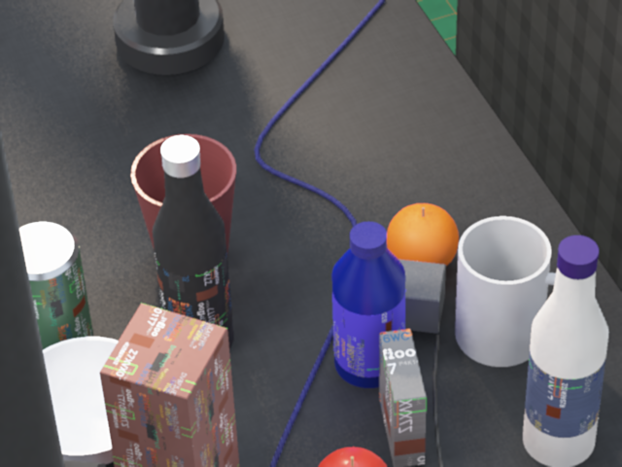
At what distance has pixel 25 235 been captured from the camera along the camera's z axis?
1663mm

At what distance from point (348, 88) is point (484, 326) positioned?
37.4cm

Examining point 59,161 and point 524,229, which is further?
point 59,161

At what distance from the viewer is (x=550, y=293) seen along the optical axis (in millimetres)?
1766

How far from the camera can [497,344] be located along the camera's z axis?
168.9 centimetres

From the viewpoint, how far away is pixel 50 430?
1363 millimetres

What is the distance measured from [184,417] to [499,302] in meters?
0.322

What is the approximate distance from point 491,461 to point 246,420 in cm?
20.9

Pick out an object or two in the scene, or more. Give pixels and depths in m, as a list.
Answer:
- bottle (365, 304): 1.618 m

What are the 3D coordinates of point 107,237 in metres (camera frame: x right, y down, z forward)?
(-0.187, 0.004, 1.827)

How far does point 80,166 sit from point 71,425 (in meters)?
0.315

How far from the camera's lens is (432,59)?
1.983 meters

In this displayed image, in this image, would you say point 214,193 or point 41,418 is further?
point 214,193

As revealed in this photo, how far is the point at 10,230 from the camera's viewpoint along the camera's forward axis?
47.98 inches

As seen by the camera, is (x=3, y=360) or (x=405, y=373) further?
(x=405, y=373)

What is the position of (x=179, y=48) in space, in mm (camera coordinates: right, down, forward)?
(-130, -182, 1954)

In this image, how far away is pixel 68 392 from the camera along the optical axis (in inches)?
66.45

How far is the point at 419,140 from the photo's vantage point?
190.4 cm
